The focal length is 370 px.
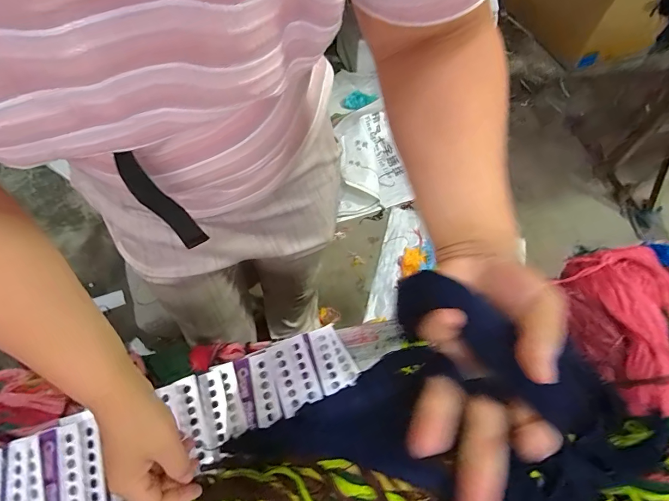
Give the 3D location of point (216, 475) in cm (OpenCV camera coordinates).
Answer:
(-13.9, 26.5, 43.2)

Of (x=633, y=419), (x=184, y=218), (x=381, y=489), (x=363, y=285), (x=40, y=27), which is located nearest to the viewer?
(x=40, y=27)

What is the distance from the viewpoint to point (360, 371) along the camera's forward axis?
0.529 m

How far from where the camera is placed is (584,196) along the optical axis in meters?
1.476

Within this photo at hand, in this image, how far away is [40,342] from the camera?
0.982ft

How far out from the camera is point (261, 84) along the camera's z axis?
0.791 feet

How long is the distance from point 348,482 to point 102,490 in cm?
27.2

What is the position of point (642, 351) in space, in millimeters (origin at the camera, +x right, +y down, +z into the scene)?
(415, 136, 497)

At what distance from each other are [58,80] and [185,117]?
2.90 inches

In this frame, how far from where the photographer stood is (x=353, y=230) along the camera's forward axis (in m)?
1.338

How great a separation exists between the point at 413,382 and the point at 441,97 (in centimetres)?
39.0

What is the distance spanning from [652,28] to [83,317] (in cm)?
210.0

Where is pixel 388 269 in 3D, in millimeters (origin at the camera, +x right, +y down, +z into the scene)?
(184, 66, 1263)

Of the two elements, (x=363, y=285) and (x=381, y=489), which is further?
(x=363, y=285)

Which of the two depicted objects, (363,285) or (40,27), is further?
(363,285)

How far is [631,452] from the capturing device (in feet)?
1.488

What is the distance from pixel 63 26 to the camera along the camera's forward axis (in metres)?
0.172

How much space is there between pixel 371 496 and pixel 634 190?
156.9 centimetres

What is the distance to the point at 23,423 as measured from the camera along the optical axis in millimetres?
451

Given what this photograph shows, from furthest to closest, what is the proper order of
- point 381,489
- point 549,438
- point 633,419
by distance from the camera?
point 633,419 → point 381,489 → point 549,438

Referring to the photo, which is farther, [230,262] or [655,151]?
[655,151]

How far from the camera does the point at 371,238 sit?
1.331 metres

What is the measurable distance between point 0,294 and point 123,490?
192mm
